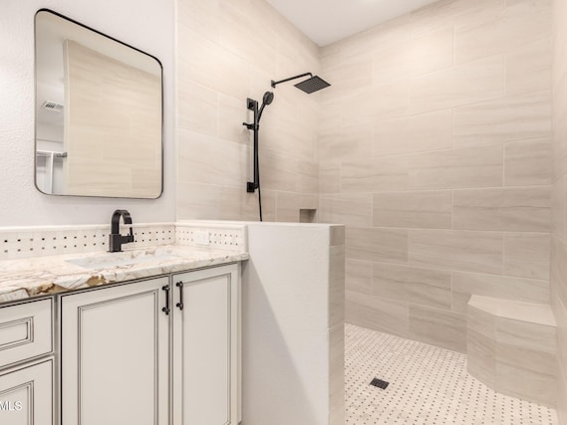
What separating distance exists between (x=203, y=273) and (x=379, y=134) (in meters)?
2.06

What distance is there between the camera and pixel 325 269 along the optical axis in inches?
51.0

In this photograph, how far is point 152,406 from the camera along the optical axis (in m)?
1.13

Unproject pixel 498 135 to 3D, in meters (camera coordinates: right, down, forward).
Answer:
(1.48, -0.53, 2.24)

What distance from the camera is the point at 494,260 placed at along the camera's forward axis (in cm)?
225

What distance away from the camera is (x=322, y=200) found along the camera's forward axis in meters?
3.08

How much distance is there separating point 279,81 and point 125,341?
2215 millimetres

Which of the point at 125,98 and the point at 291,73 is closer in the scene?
the point at 125,98

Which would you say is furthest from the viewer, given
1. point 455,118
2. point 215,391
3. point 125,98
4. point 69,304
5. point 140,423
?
point 455,118

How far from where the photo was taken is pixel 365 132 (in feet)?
9.27

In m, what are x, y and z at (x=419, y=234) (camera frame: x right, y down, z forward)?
(1.07, 0.17, 2.54)

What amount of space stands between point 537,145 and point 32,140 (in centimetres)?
284

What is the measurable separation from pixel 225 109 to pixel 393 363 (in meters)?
2.08

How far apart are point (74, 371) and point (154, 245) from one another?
0.84 metres

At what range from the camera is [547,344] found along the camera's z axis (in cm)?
176

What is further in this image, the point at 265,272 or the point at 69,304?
the point at 265,272

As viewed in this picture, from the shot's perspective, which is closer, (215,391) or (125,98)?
(215,391)

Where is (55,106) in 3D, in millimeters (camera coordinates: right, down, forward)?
(-1017, -470, 1354)

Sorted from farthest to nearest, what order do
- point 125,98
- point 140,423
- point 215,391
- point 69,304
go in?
point 125,98 > point 215,391 > point 140,423 > point 69,304

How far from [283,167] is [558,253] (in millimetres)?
1843

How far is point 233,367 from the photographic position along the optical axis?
145cm

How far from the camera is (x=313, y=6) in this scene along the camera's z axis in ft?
8.35

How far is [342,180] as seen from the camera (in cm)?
296
